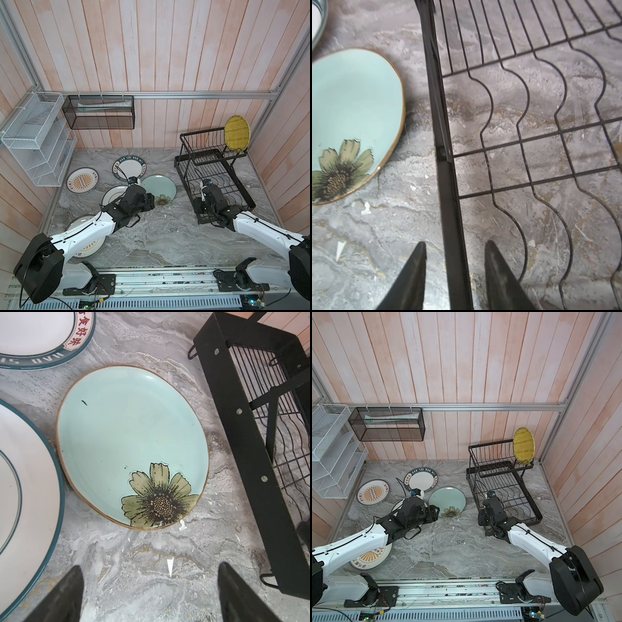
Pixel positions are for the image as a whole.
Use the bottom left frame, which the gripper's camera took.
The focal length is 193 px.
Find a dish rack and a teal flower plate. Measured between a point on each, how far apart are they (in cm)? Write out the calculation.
Dish rack: pixel (250, 442), depth ≈ 27.5 cm
Teal flower plate: pixel (134, 436), depth ≈ 25.5 cm
Difference across the image ≈ 16.4 cm
Depth difference = 27.5 - 25.5 = 2.0 cm
Distance = sqrt(difference across the image^2 + depth difference^2) = sqrt(16.4^2 + 2.0^2) = 16.5 cm
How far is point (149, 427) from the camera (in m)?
0.274
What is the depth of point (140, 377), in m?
0.267
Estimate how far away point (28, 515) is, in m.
0.184
